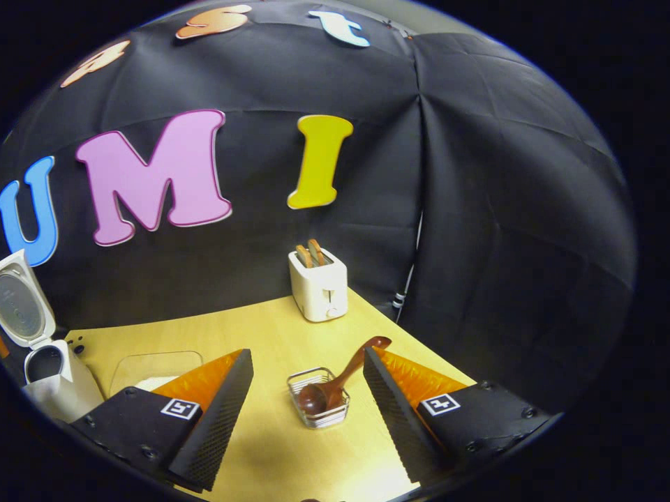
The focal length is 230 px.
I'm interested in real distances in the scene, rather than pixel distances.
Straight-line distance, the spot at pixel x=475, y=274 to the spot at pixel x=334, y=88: 0.701 m.
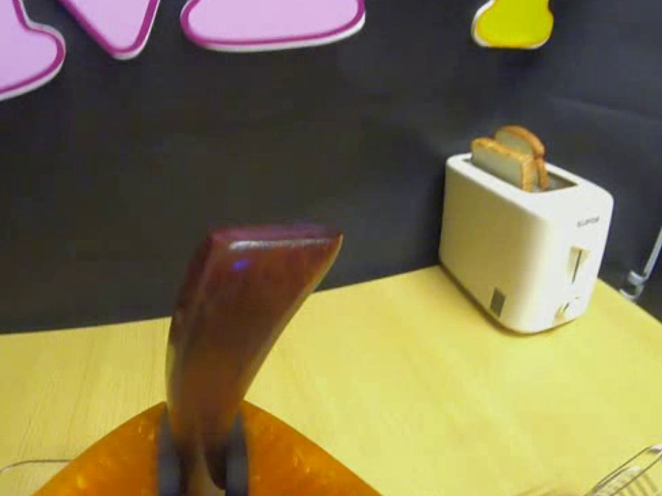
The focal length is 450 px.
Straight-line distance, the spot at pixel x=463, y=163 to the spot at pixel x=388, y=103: 0.146 m.
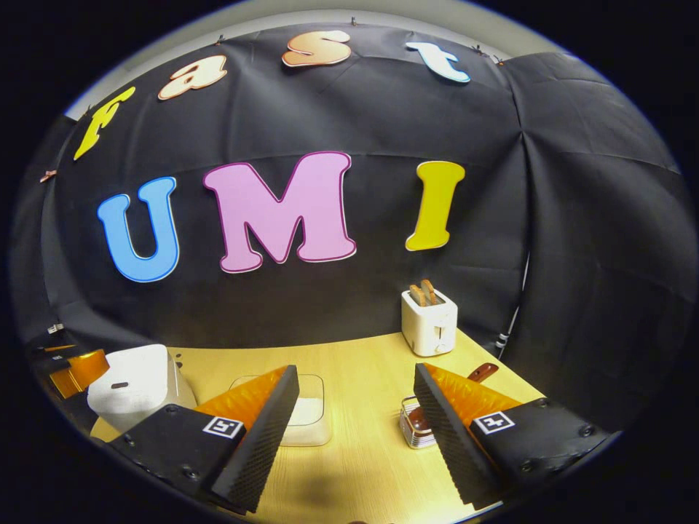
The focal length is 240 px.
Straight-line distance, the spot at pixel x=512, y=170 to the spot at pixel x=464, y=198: 0.237 m.
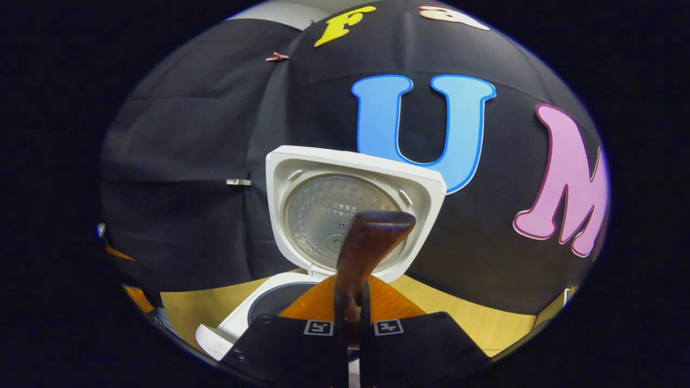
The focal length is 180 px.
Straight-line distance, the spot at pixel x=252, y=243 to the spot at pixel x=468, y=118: 0.943 m.
